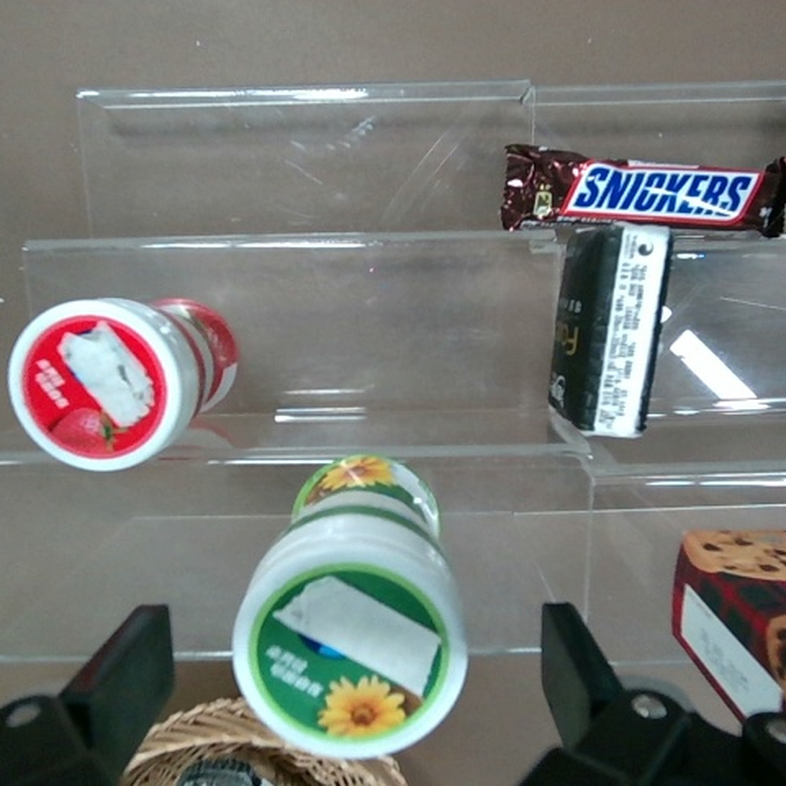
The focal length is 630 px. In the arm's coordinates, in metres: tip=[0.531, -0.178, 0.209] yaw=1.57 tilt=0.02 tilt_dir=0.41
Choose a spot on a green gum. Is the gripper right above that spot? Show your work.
Green gum: at (354, 629)
Going straight down, the gripper lands at: (359, 610)
Error right in the image ≈ -0.001 m
Error up in the image ≈ 0.003 m
Image right, in the arm's axes = (cos(yaw), sin(yaw)) = (cos(1.57), sin(1.57)) = (0.001, 1.000)
Image up, in the arm's axes = (-sin(yaw), cos(yaw)) = (-1.000, 0.001)
Move = error right × image right + error up × image up = -0.001 × (0.001, 1.000) + 0.003 × (-1.000, 0.001) = (-0.003, -0.001) m
New position = tip + move = (0.531, -0.178) + (-0.003, -0.001) = (0.528, -0.179) m
Length of the move = √((-0.003)² + (-0.001)²) = 0.003 m
Lined up (within 0.02 m)? 0.003 < 0.02, so yes
